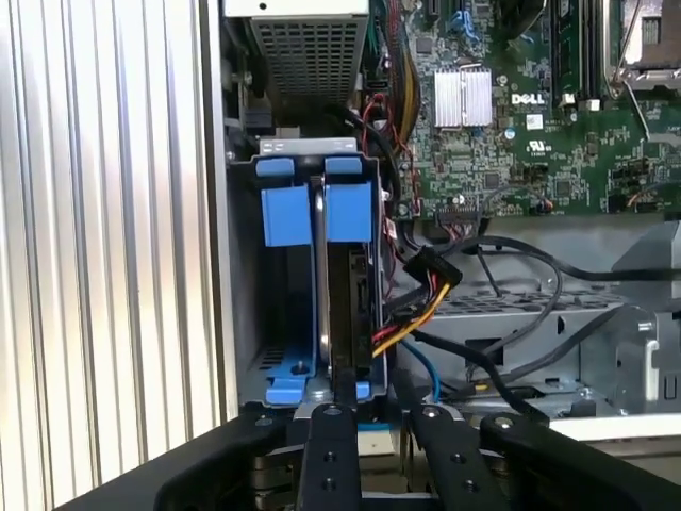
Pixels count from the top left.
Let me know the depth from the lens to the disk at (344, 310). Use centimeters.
20.2 cm.

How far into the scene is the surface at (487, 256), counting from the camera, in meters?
About 0.346 m.

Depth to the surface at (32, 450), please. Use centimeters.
Roughly 34.8 cm.

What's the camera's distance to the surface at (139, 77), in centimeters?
Close to 33.9 cm.

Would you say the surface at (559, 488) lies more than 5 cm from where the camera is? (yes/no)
yes

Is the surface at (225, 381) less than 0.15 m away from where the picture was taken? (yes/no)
no

